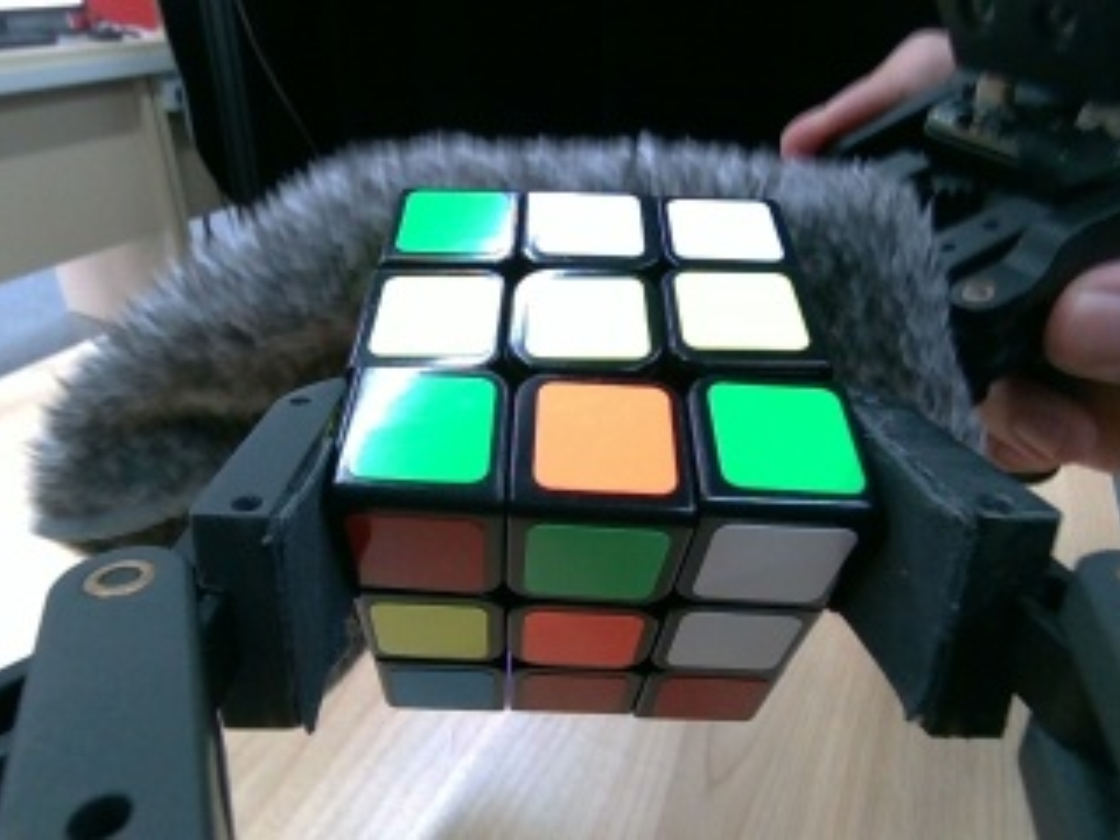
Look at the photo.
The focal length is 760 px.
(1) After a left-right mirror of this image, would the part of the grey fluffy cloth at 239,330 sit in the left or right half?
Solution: right
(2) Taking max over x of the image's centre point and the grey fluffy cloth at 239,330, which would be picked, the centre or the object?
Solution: the centre
